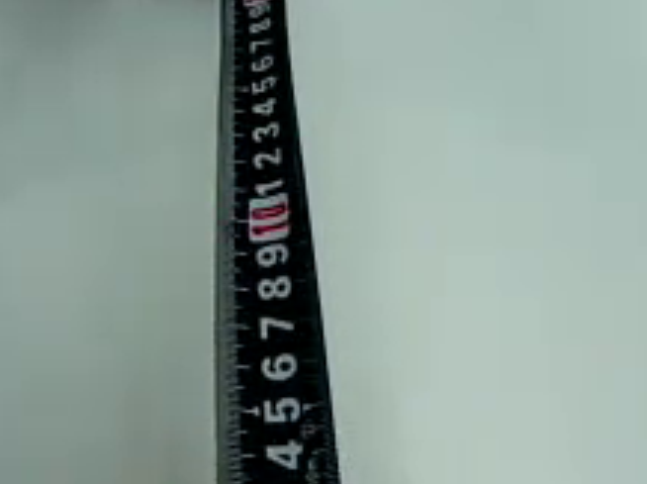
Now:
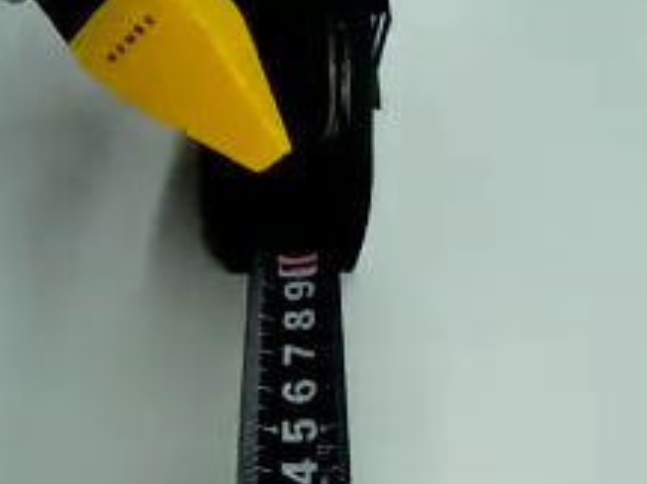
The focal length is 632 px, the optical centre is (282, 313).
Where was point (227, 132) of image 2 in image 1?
out of view
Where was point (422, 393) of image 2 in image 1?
[357, 31]
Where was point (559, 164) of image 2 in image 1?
out of view
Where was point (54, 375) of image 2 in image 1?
[81, 42]
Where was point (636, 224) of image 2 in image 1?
out of view
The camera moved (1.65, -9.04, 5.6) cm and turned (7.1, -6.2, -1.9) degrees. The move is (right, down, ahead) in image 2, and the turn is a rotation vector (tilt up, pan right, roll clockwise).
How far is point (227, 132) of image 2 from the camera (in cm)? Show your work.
In image 1: out of view, so can't triangulate
Estimated depth ≈ 12.7 cm
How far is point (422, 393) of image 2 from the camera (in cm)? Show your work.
In image 1: (357, 31)
Lens distortion: too large to triangulate
Estimated depth ≈ 15.1 cm
